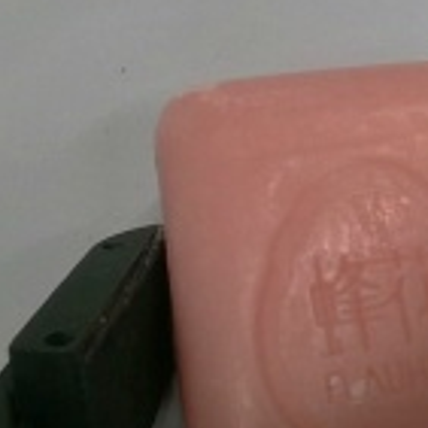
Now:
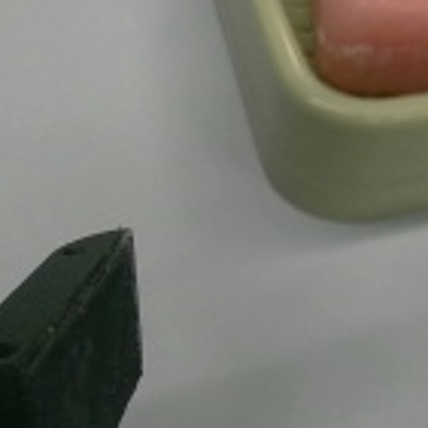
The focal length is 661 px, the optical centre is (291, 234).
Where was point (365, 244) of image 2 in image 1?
out of view
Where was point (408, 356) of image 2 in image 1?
out of view
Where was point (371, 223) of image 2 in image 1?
out of view
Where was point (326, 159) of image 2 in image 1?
out of view
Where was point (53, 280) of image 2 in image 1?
on the gripper
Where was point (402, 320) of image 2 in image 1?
out of view
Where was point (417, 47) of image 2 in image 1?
out of view
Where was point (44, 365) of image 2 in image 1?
on the gripper
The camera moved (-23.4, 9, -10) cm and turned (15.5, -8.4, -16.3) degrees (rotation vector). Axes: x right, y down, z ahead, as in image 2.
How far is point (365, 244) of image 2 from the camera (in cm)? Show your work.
Same point in image 1: out of view, so can't triangulate
Estimated depth: about 15.6 cm
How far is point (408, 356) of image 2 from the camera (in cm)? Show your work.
Same point in image 1: out of view, so can't triangulate
Estimated depth: about 14.2 cm
